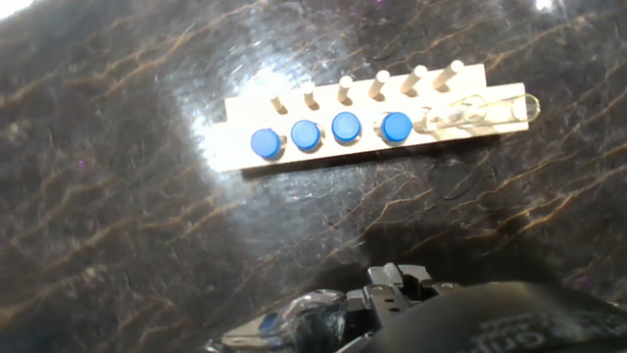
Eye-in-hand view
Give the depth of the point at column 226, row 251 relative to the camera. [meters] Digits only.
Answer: 0.417
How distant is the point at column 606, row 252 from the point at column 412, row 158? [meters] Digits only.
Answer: 0.205
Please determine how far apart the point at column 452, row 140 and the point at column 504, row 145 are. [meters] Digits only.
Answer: 0.049
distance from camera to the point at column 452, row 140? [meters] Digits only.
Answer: 0.417
